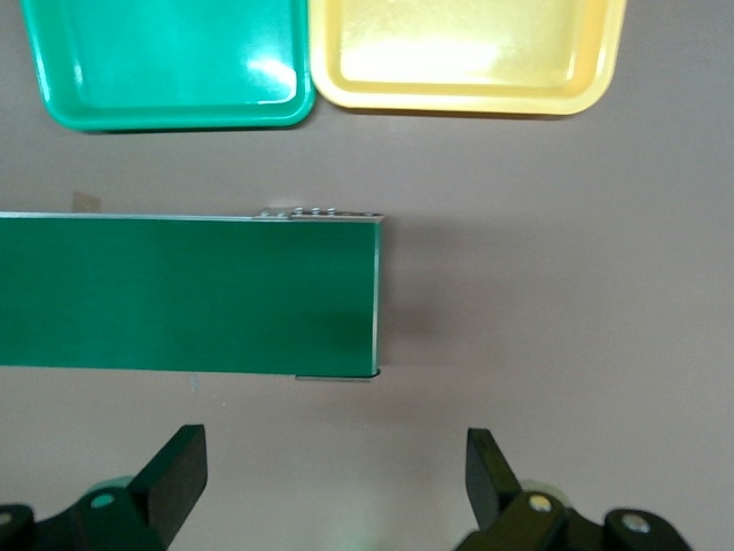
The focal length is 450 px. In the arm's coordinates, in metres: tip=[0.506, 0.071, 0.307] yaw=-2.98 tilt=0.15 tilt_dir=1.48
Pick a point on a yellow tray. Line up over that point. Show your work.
Yellow tray: at (490, 56)
Where the gripper would land: (364, 274)
Error right in the picture ≈ 0.116 m
Error up in the picture ≈ 0.192 m
Picture right, in the arm's axes = (cos(yaw), sin(yaw)) = (cos(-2.98), sin(-2.98)) = (-0.987, -0.161)
Picture up, in the arm's axes = (-sin(yaw), cos(yaw)) = (0.161, -0.987)
Move = error right · picture right + error up · picture up = 0.116 · (-0.987, -0.161) + 0.192 · (0.161, -0.987) = (-0.084, -0.208) m
Target = tip + move = (0.506, 0.071) + (-0.084, -0.208) = (0.422, -0.137) m
Distance to move = √((-0.084)² + (-0.208)²) = 0.224 m
Already lined up (within 0.02 m)? 0.224 ≥ 0.02, so no
